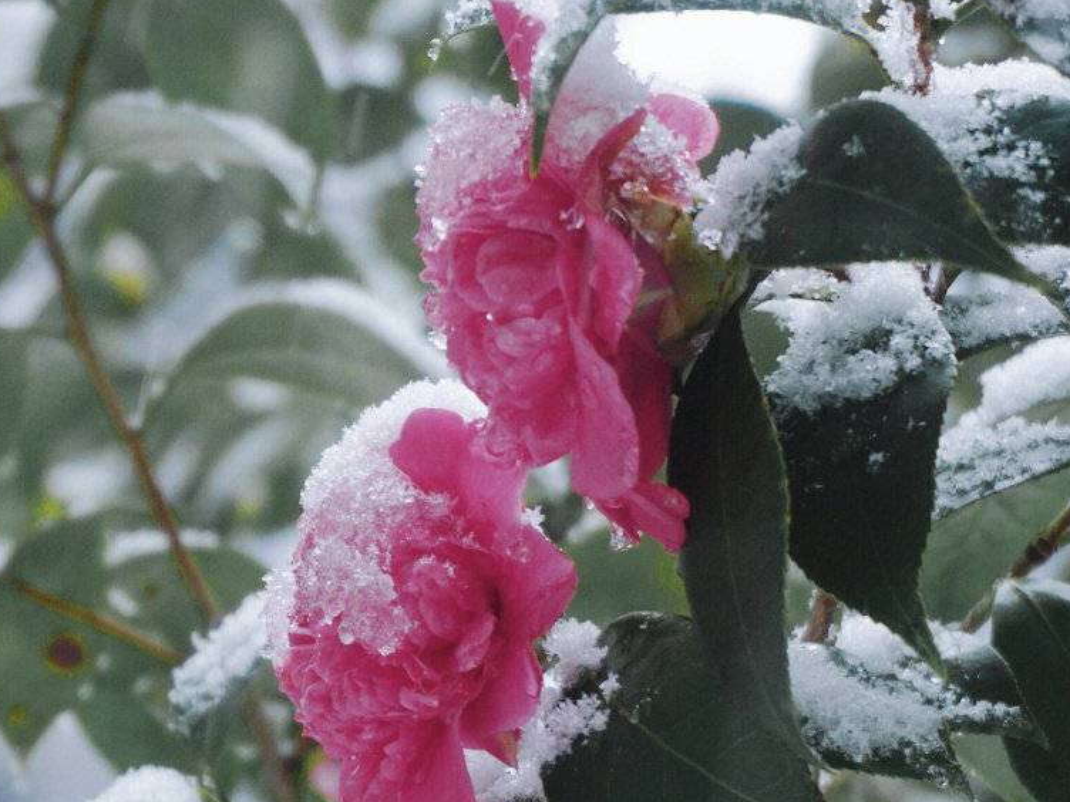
Query: Give me the depth of the snow-covered leaf at pixel (864, 440).
Result: 43.8 centimetres
Query: Does the green leaf at pixel (734, 528) lie beyond 30 centimetres of the camera? Return a boolean.
Result: True
Query: Checking: how far is pixel (389, 583) from my camera right now?
Result: 47.4 centimetres
Query: how far is it the green leaf at pixel (734, 528) to the snow-covered leaf at pixel (864, 440)
Result: 2.7 centimetres
